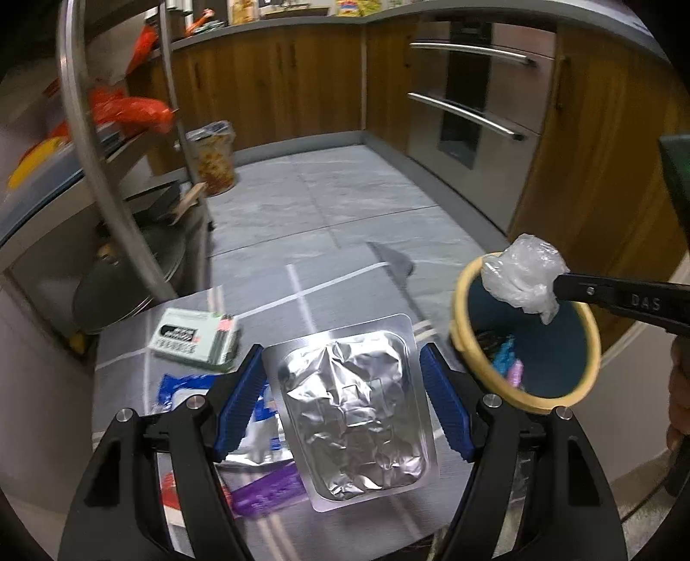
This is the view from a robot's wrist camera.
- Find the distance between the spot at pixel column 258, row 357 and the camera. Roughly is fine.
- 0.10 m
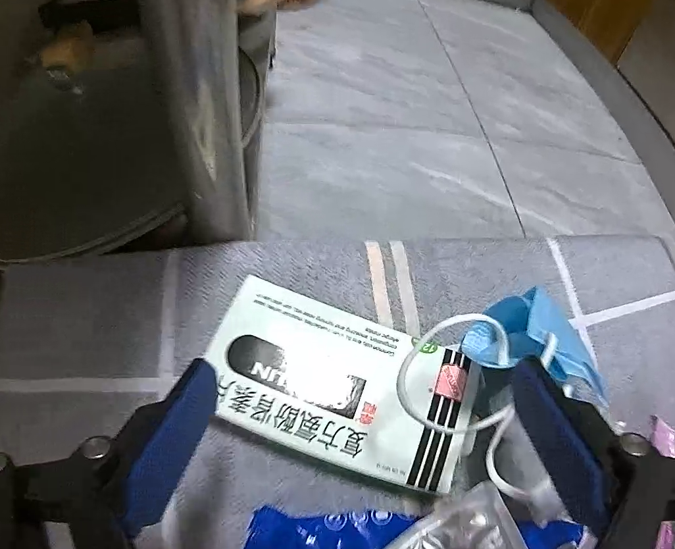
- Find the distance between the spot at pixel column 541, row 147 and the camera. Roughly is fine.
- 0.68 m
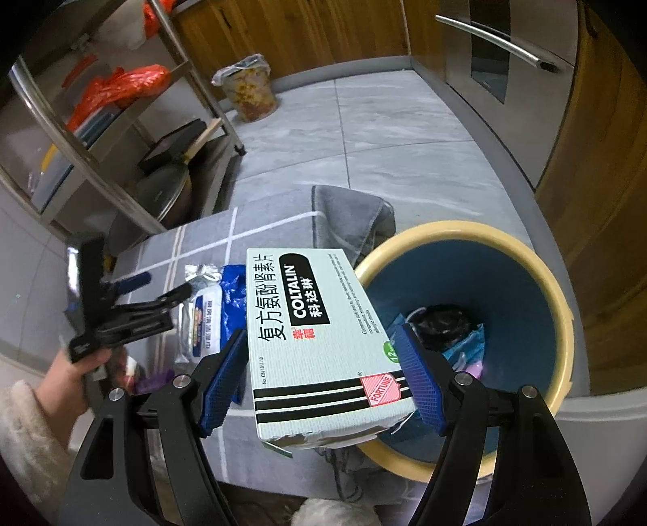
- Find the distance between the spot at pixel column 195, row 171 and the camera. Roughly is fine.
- 0.72 m
